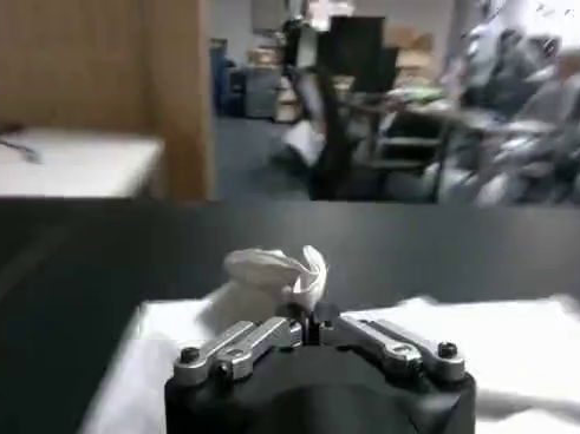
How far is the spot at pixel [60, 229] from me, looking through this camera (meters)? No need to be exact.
0.51 meters
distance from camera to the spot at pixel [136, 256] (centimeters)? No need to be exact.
46 centimeters
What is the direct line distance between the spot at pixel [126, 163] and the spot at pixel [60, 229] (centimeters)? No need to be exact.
37 centimeters
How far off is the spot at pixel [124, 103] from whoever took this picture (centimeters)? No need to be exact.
131 centimeters
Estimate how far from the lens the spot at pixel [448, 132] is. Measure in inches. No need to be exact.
97 inches
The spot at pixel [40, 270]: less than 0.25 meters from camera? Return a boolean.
false
